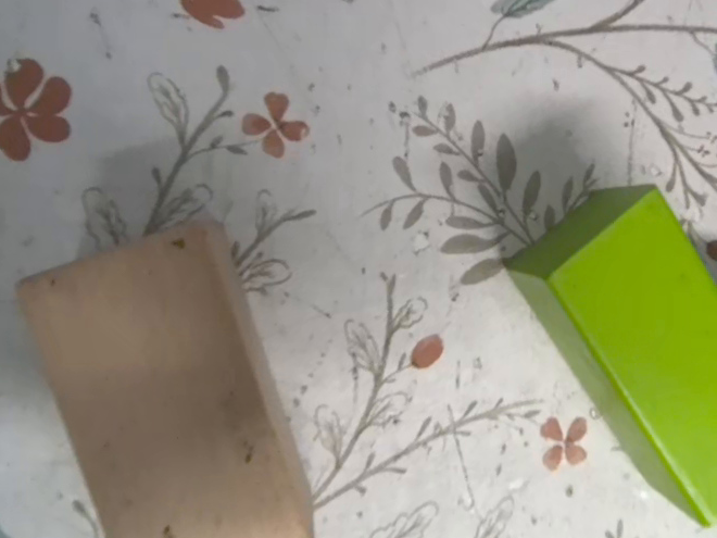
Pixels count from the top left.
1. Could you estimate how far the surface at column 506, row 0 is from the camera?
A: 0.089 meters
B: 0.273 meters
C: 0.156 meters
C
2. How far is the surface at column 87, row 236 from me, looking through this camera?
A: 0.154 meters
B: 0.335 meters
A
3. Measure the straight-line distance from the surface at column 645, row 518 to the surface at column 120, row 223.
A: 0.130 meters
B: 0.236 meters
C: 0.072 meters
A
4. Please determine how far apart the surface at column 639, row 524 and the surface at column 506, row 0 are.
A: 0.118 meters
B: 0.035 meters
C: 0.064 meters
D: 0.216 meters
A
5. Depth of the surface at column 317, row 92 from the viewer?
A: 0.155 meters
B: 0.110 meters
A
